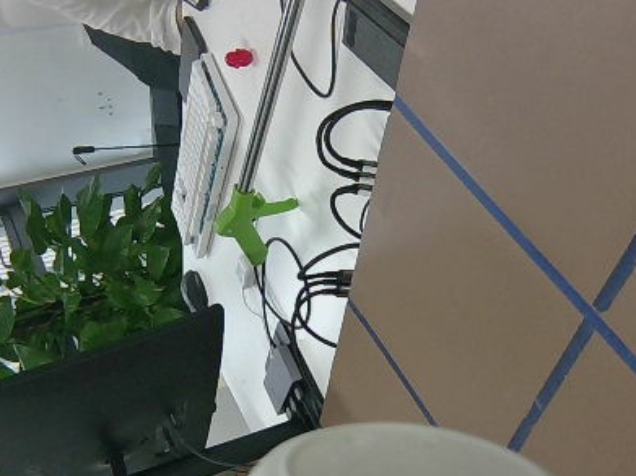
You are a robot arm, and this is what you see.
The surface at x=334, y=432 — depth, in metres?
0.132

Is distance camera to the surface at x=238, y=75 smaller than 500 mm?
No.

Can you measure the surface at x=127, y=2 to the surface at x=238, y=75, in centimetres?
56.7

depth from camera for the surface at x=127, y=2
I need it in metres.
1.523

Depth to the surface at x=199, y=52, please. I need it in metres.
1.178

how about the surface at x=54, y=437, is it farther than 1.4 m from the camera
No.

